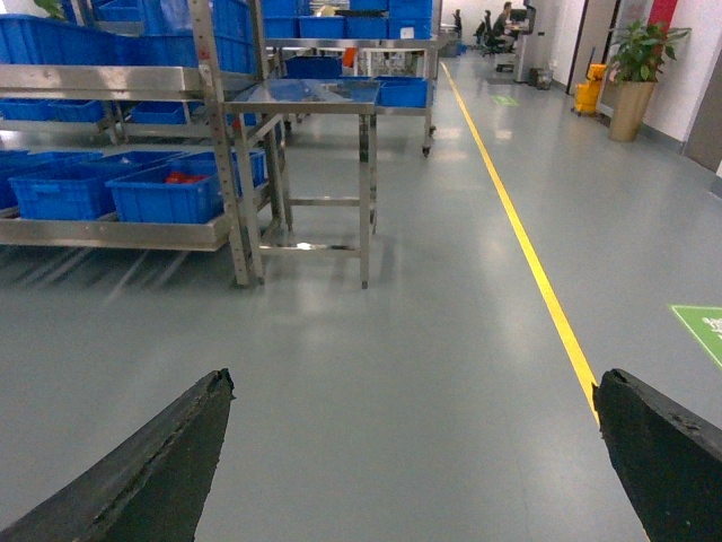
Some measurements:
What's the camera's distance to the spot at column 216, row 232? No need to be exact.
173 cm
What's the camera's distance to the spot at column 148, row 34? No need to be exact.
181 cm
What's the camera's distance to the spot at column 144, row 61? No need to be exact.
200 cm
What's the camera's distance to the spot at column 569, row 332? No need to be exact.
172 cm
